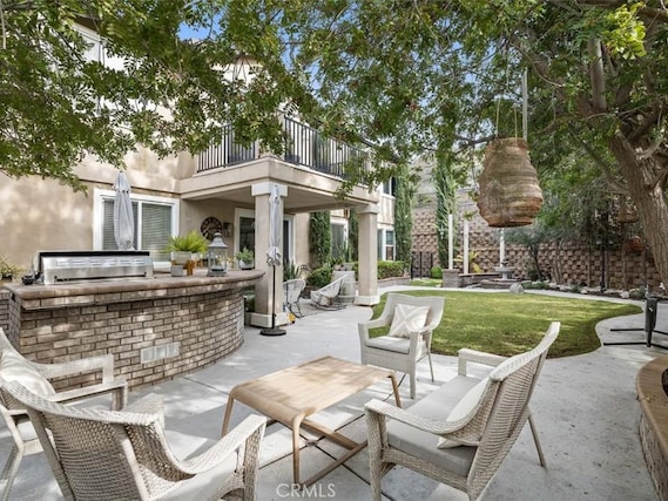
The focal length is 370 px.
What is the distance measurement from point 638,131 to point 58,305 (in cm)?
571

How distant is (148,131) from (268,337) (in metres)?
3.98

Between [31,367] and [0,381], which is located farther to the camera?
[31,367]

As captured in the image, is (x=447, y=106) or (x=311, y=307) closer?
(x=447, y=106)

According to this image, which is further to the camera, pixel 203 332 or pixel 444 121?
pixel 203 332

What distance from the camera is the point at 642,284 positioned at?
12.7 meters

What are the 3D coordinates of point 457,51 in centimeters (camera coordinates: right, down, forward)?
(141, -229, 420)

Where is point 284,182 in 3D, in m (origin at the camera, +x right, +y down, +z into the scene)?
(-1.04, -1.44, 7.74)

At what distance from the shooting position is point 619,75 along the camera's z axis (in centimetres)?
319

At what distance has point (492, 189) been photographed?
250 centimetres

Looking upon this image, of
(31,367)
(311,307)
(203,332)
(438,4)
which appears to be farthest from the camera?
(311,307)

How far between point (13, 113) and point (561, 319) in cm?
1028

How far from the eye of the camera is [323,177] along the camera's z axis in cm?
874

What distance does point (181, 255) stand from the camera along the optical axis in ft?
18.2

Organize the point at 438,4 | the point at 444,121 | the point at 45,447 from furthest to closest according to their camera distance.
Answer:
the point at 444,121
the point at 438,4
the point at 45,447

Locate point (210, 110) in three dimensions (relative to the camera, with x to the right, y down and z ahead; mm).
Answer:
(-1191, -1351, 3549)

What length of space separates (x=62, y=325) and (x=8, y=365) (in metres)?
1.48

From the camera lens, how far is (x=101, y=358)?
305 centimetres

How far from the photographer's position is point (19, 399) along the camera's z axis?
1.50m

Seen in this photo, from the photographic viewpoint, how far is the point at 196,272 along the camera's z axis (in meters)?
6.39

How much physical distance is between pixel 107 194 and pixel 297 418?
740 cm

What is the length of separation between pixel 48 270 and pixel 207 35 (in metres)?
3.22

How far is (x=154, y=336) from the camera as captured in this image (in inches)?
173
